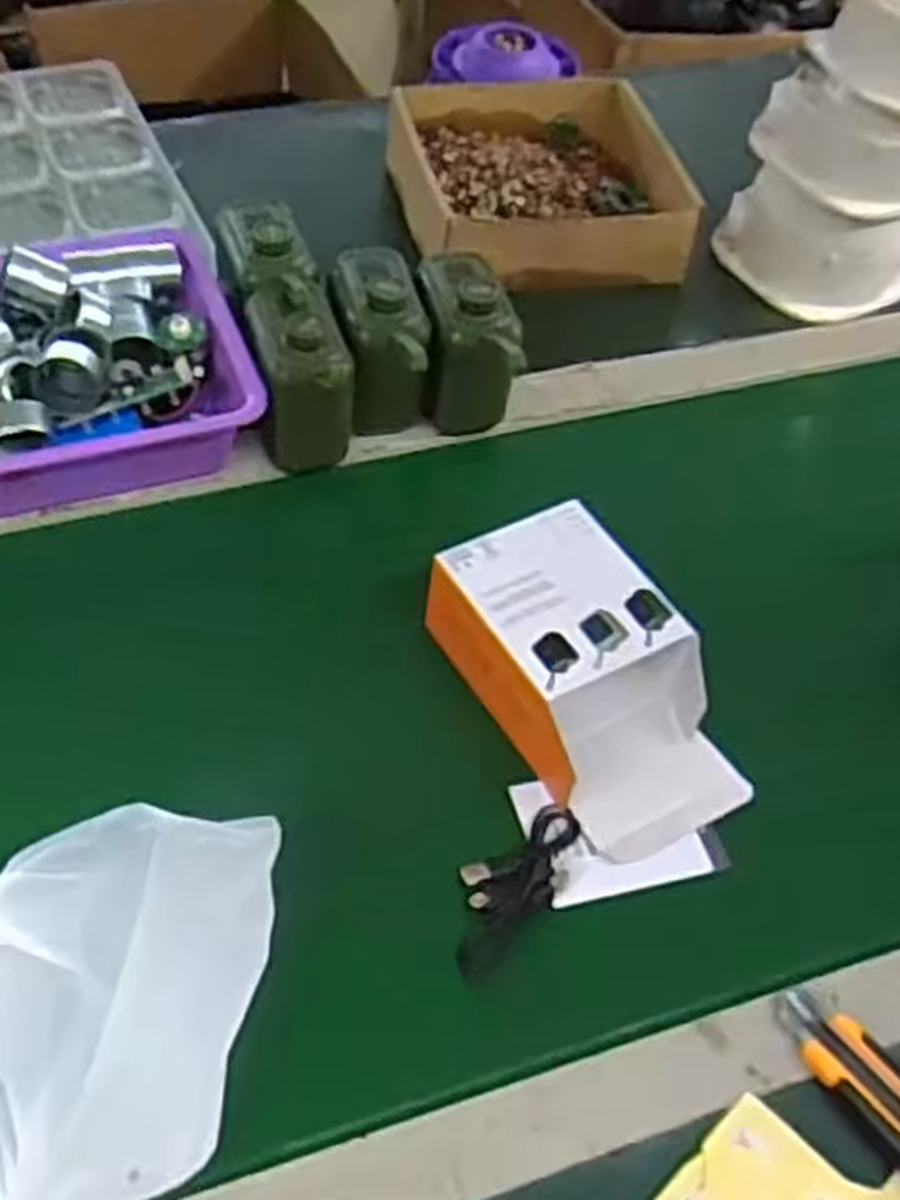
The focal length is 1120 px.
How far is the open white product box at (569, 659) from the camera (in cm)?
61.2
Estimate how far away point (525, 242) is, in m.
0.877
